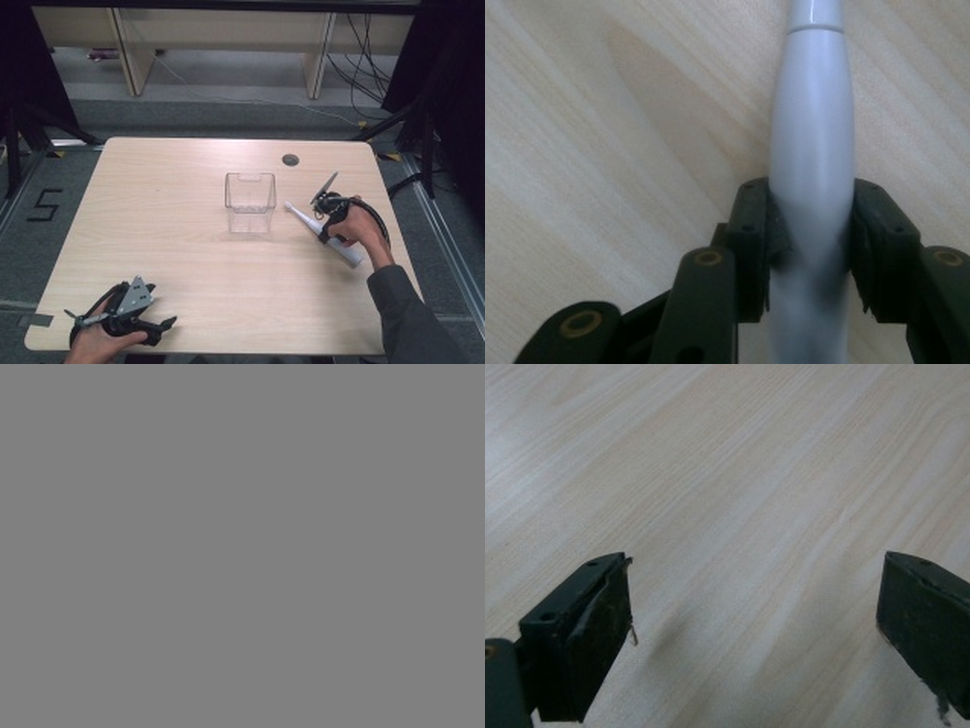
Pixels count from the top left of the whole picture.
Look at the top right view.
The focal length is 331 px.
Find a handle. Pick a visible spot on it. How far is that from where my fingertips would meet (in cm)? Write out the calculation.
Where the fingertips would meet: at (802, 201), depth ~ 11.2 cm
Handle: at (812, 114), depth ~ 8.2 cm
Ahead = object depth - fingertip depth = 8.2 - 11.2 = -3.0 cm
Right of the fingertips ~ 0.0 cm
Down from the fingertips ~ -2.3 cm
Total distance = sqrt(ahead**2 + right**2 + down**2) = sqrt((-3.0)**2 + 0.0**2 + (-2.3)**2) = 3.8 cm
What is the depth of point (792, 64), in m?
0.084
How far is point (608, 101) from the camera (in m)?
0.109
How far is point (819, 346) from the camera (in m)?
0.090
